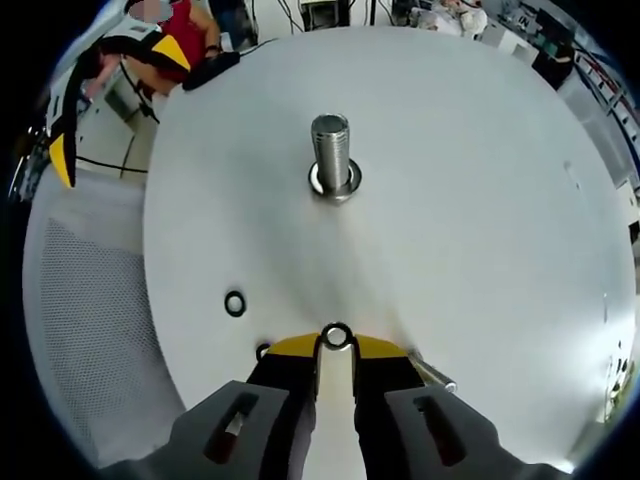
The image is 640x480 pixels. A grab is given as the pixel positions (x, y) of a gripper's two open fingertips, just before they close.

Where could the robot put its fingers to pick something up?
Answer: [[298, 164], [366, 158]]

